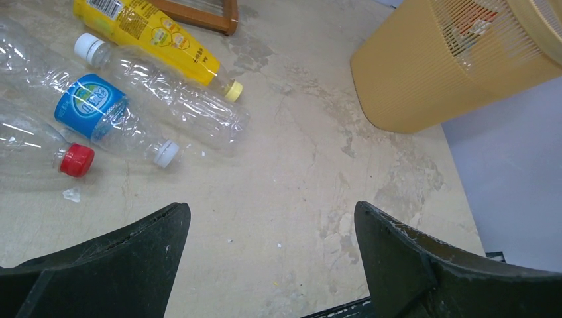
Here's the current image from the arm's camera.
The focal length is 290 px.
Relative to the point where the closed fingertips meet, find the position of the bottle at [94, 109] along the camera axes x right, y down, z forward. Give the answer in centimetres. -18.6, -7.7, 13.8
